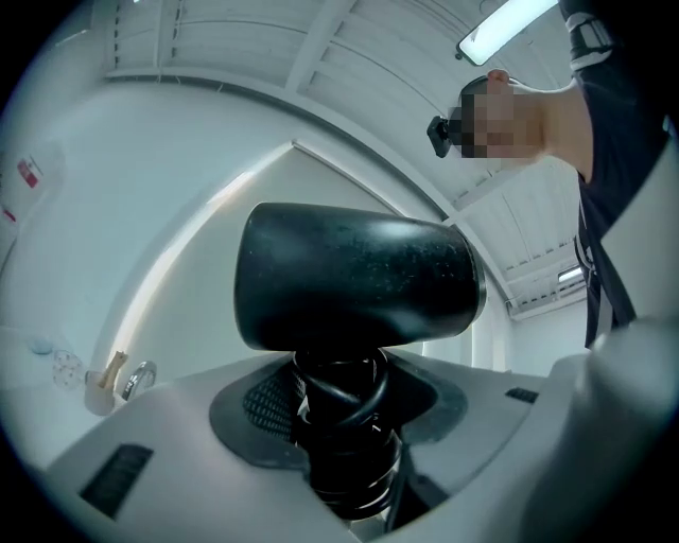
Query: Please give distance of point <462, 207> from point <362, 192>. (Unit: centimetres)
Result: 109.6
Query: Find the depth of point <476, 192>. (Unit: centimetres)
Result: 124.5
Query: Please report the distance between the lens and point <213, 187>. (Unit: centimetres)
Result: 58.5
